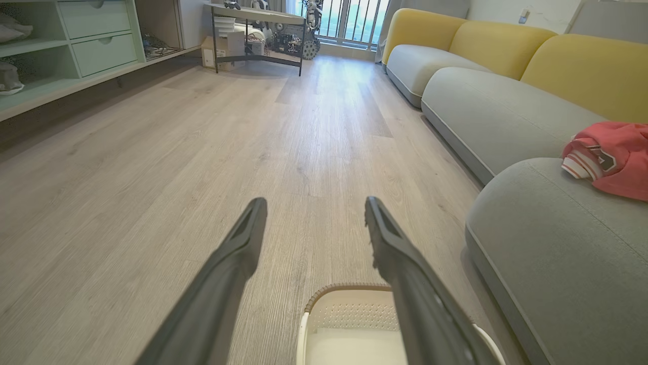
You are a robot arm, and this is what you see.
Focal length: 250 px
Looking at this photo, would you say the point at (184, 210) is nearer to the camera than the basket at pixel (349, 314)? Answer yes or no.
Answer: no
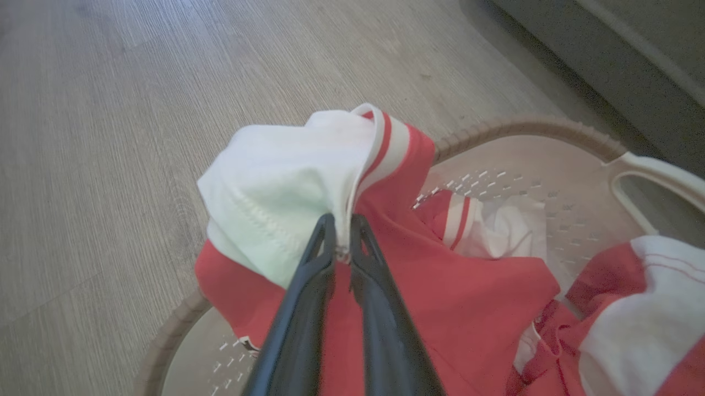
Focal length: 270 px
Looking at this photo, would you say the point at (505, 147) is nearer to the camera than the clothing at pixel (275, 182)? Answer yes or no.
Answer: no
